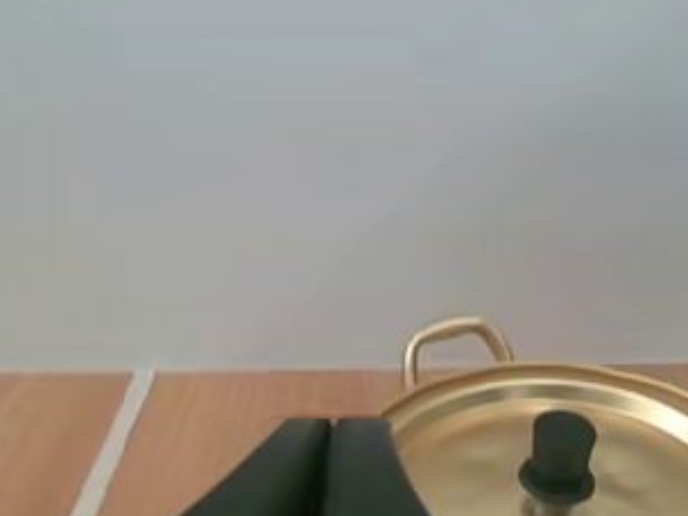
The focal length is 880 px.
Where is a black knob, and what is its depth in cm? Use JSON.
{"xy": [557, 476], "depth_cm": 31.4}
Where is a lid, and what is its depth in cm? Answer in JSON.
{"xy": [628, 514], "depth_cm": 31.1}
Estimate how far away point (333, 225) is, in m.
0.499
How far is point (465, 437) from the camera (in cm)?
35.8
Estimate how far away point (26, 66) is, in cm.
45.3
